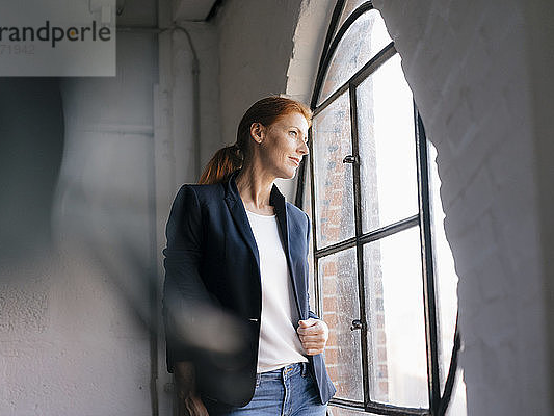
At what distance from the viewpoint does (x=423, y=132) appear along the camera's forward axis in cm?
257

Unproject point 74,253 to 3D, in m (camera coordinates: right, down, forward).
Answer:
(-1.19, 0.27, 4.68)

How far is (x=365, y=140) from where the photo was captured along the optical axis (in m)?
3.12

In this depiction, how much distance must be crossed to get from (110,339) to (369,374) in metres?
2.11

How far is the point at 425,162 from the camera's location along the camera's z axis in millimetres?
2550

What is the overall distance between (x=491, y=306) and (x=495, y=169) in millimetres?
276

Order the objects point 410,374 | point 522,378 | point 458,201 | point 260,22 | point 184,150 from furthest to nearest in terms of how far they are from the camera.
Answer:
point 184,150
point 260,22
point 410,374
point 458,201
point 522,378

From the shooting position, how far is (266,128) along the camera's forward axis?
230cm

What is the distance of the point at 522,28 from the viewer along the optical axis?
147 cm

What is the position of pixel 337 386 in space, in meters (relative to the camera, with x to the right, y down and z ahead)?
(0.25, 0.75, 3.37)

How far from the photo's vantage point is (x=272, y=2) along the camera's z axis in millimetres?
3894

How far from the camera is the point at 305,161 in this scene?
3.83 meters

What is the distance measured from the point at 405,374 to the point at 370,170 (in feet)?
2.59

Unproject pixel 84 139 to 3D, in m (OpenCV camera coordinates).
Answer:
(-1.16, -0.41, 4.80)

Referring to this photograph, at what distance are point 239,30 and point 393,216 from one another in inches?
79.7

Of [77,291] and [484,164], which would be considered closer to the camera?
[484,164]

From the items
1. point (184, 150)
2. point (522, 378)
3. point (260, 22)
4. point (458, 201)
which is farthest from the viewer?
point (184, 150)

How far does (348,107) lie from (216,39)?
193cm

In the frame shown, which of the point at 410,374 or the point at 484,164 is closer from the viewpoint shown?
the point at 484,164

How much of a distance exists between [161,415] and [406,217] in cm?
246

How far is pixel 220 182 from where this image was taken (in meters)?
2.30

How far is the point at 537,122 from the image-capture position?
144 cm

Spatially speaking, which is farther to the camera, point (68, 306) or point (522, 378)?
point (68, 306)
